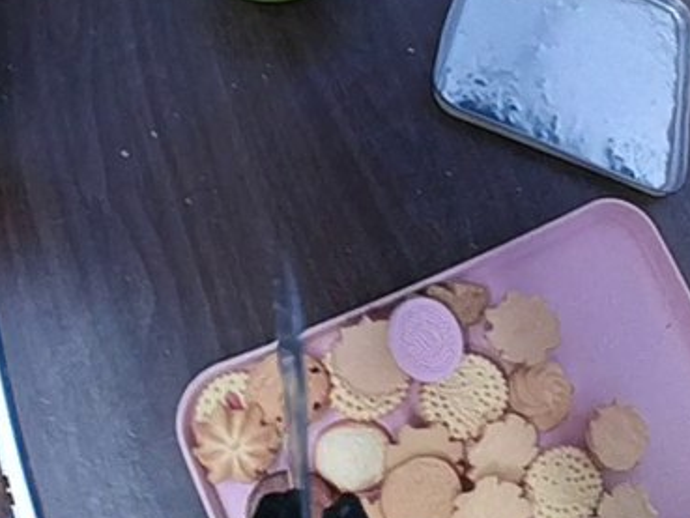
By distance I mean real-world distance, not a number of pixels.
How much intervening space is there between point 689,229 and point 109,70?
1.321 ft

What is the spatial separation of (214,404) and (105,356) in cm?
6.8

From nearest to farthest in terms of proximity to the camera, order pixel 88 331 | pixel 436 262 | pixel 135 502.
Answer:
pixel 135 502
pixel 88 331
pixel 436 262

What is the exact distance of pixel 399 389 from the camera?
0.328 meters

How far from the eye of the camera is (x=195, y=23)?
40.1cm

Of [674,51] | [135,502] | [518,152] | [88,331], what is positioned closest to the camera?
[135,502]

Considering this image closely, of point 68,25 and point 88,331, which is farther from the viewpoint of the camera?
point 68,25

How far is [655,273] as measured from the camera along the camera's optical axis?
14.63 inches

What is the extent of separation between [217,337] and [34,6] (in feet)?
0.912

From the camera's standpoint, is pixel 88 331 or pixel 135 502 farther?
pixel 88 331

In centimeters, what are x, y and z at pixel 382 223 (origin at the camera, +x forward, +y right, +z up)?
(37.0, 2.2, 2.1)

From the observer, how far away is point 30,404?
0.319 meters

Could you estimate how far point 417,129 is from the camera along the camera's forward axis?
391 mm

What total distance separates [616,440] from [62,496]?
0.303 m

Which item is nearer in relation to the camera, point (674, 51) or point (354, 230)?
point (354, 230)

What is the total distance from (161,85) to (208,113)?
3.9 centimetres

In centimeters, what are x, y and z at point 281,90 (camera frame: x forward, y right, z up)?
(39.0, -4.0, 10.6)

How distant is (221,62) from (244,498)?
0.266 meters

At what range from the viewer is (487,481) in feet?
0.995

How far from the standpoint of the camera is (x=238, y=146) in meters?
0.376

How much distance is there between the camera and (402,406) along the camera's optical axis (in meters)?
0.337

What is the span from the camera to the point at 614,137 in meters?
0.399

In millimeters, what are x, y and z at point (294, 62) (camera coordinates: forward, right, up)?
(398, -32, 127)
